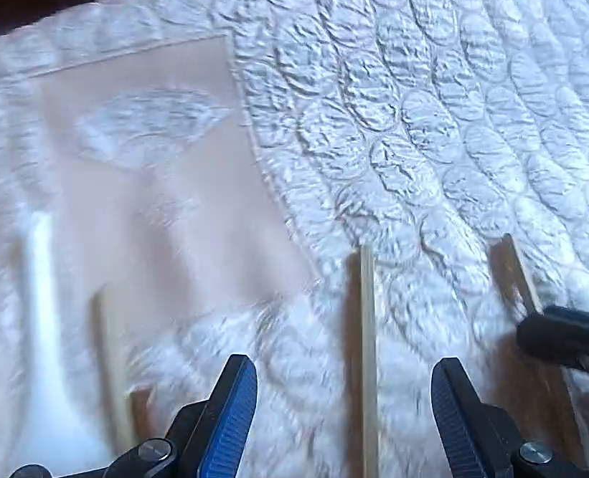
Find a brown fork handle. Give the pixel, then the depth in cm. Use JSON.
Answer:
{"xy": [140, 404], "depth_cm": 15.0}

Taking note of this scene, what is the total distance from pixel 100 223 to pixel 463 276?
0.529ft

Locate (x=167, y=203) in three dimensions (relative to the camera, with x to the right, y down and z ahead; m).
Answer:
(-0.056, -0.016, 0.188)

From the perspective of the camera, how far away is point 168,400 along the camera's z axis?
0.498 feet

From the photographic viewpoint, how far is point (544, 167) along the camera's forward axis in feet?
0.717

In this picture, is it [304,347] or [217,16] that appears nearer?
[304,347]

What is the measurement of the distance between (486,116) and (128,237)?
19.7cm

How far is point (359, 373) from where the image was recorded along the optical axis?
162 mm

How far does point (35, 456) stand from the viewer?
13.5 centimetres

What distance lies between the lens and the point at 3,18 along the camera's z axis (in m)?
0.603

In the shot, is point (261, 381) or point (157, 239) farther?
point (157, 239)

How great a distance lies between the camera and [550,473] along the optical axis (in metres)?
0.061

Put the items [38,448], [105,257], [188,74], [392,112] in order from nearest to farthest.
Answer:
1. [38,448]
2. [105,257]
3. [188,74]
4. [392,112]

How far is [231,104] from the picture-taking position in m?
0.203

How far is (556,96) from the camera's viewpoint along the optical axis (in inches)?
9.35

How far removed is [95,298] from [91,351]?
2.2 cm

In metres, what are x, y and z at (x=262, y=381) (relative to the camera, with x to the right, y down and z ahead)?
(-0.012, 0.053, 0.159)

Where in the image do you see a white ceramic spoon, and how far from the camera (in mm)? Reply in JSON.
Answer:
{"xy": [42, 327], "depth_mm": 159}

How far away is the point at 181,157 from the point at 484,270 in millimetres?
147
